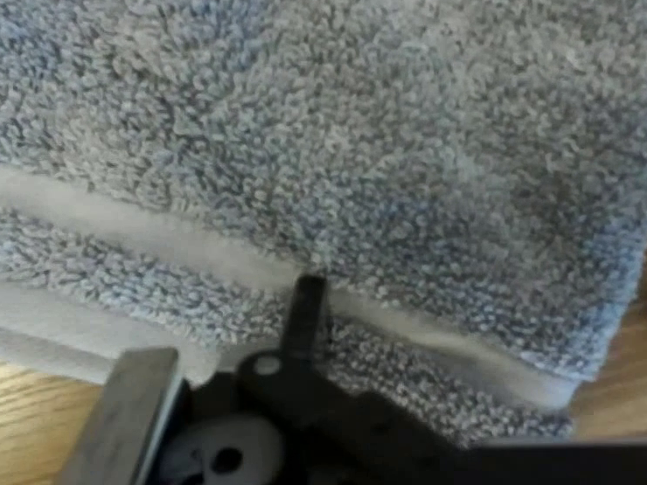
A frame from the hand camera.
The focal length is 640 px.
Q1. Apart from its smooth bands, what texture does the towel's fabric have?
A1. Fluffy, with small loops

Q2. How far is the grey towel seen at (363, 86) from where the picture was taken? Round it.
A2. 0.15 m

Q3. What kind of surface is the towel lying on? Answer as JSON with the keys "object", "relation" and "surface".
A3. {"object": "towel", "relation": "on", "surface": "wooden surface"}

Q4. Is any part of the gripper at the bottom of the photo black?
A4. Yes, much of the gripper is black.

